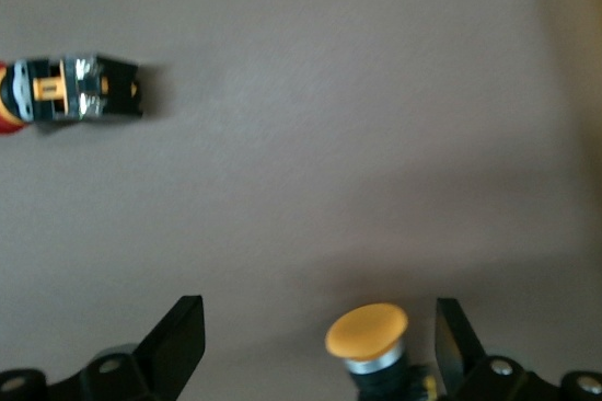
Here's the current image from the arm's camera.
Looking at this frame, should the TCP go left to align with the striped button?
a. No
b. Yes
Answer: b
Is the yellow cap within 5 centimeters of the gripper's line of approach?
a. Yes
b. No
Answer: a
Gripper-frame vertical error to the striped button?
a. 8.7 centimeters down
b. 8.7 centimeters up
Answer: b
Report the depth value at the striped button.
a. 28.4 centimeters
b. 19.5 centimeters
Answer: b
